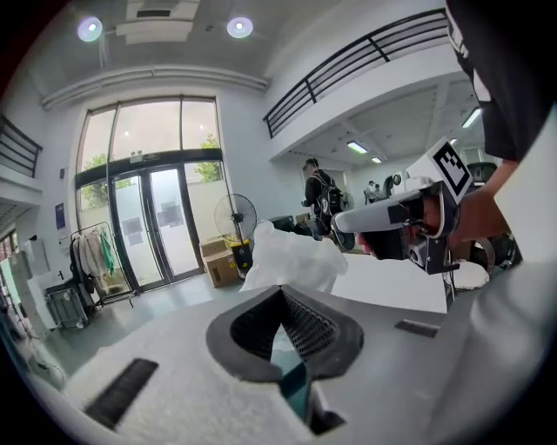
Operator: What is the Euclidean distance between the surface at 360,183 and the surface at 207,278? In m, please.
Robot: 7.4 metres
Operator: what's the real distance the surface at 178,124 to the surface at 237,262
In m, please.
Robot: 3.5 metres
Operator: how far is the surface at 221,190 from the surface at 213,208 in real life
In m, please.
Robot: 0.5 metres
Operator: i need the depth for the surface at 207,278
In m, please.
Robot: 2.4 metres
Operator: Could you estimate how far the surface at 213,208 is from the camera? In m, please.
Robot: 2.8 metres
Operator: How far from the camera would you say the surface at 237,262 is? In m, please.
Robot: 2.6 metres
